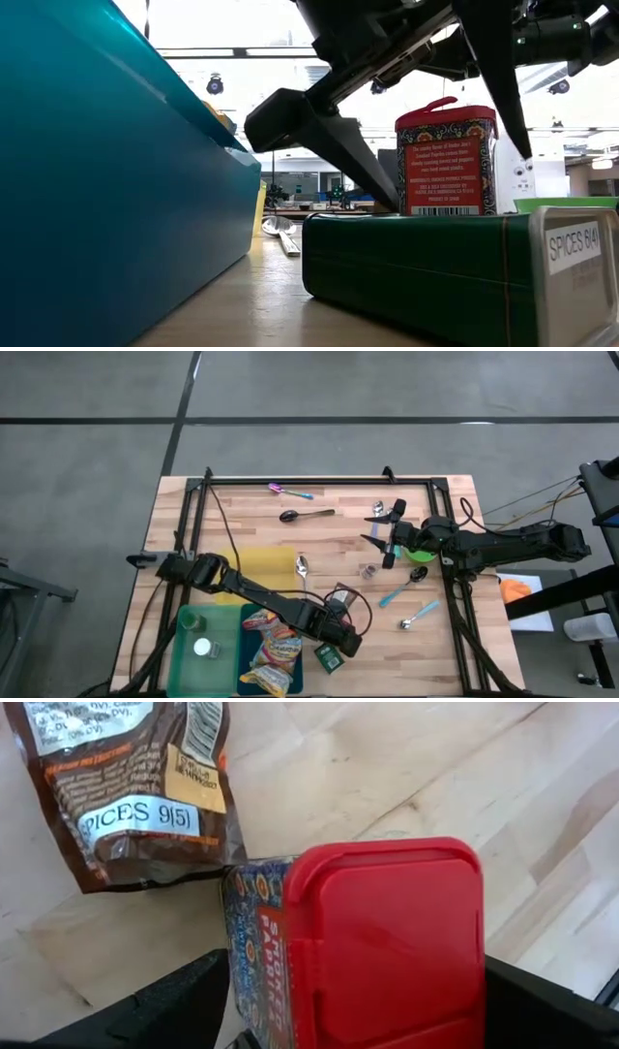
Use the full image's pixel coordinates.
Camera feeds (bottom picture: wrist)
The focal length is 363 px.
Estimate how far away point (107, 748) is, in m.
0.102
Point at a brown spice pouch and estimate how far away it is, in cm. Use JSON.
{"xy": [126, 791], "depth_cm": 9.3}
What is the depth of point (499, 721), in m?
0.183
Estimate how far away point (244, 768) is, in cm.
13.6
